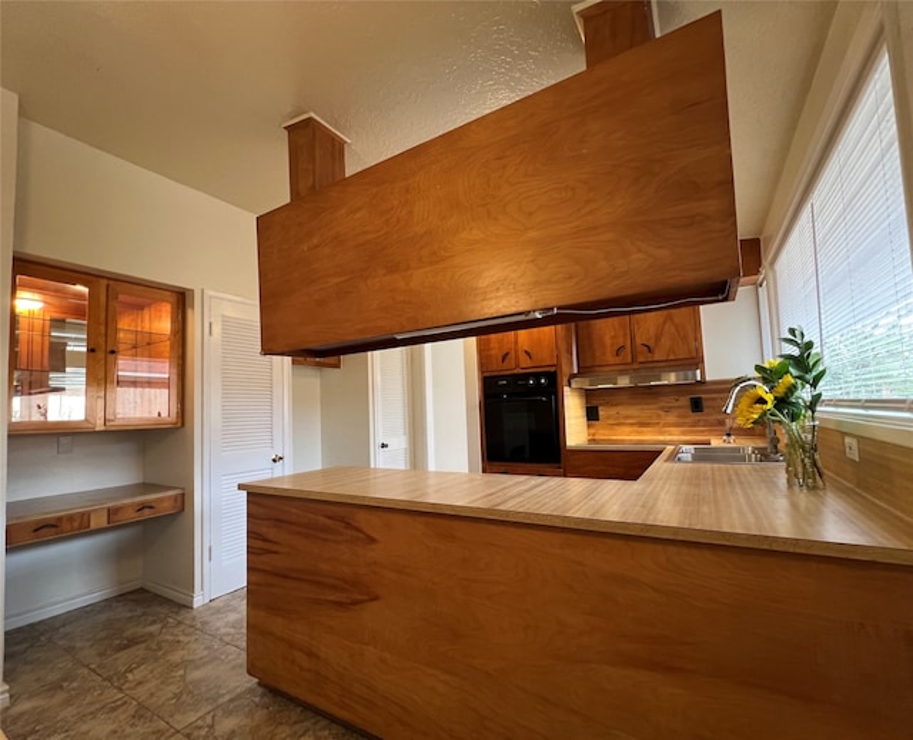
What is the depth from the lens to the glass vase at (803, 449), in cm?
141.1
